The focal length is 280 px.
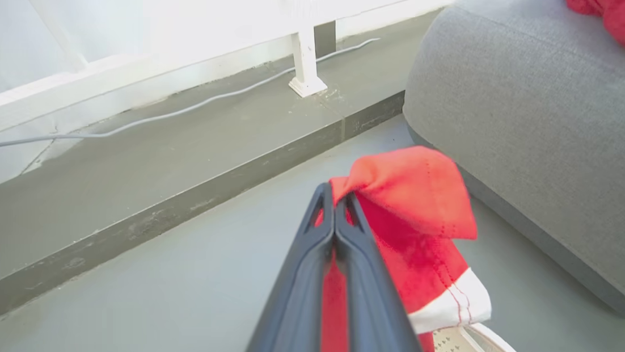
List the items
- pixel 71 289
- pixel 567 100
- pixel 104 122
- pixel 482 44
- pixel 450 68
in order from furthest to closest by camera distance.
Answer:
pixel 104 122
pixel 71 289
pixel 450 68
pixel 482 44
pixel 567 100

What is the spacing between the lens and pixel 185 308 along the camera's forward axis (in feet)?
1.45

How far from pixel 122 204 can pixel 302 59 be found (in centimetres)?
46.3

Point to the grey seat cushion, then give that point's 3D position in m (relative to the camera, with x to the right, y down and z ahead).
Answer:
(556, 122), at (0.290, -0.064, 0.307)

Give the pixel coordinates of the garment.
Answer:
(414, 230)

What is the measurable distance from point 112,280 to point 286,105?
484mm

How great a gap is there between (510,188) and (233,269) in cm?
46.1

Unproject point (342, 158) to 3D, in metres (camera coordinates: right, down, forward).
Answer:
(0.070, -0.042, 0.632)

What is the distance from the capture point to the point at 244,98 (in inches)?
27.03

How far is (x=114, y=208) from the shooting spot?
48.6cm

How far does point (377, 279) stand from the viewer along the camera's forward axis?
0.07 meters

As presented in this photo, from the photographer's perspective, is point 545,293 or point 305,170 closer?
point 545,293

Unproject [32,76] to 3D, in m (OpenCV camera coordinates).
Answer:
(-0.603, -0.213, 0.584)

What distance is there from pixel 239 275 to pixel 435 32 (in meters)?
0.51

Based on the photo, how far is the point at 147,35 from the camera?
2.162 feet

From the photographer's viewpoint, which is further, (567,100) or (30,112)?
(30,112)

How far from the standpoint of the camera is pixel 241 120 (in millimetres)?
628

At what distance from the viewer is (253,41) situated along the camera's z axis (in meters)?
0.54

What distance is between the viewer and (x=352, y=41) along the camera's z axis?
2.859ft
